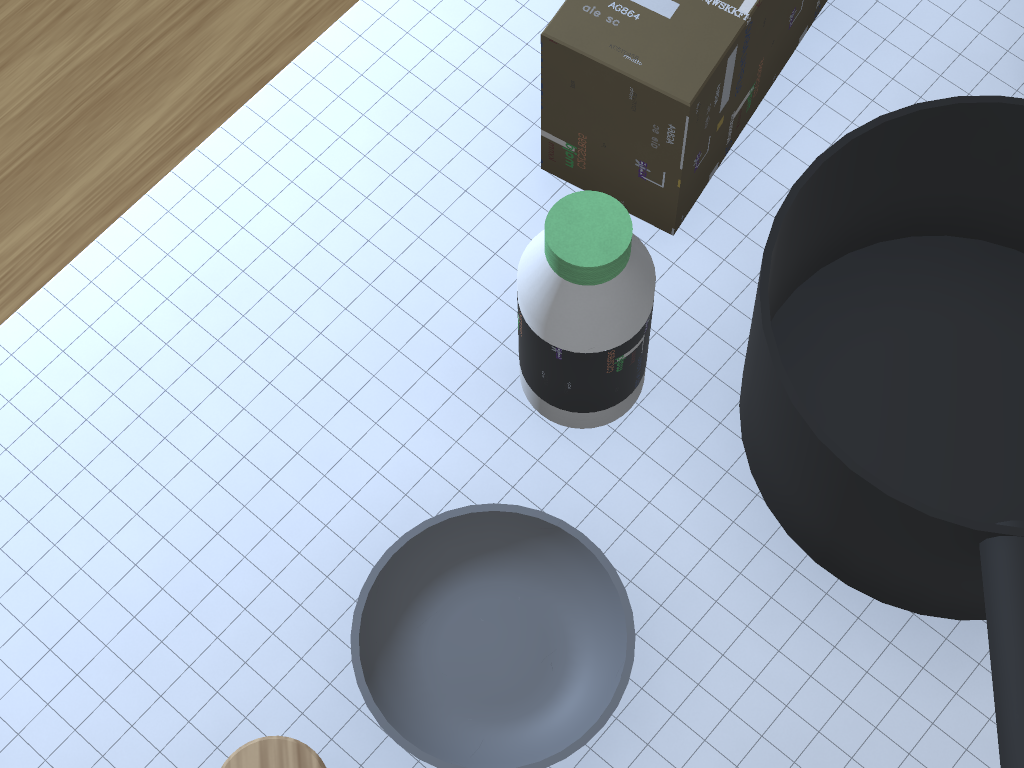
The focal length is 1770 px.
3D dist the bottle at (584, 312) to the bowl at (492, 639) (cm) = 12.8
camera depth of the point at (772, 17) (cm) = 69.3
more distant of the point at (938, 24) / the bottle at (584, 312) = point at (938, 24)
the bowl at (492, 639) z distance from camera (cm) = 65.0
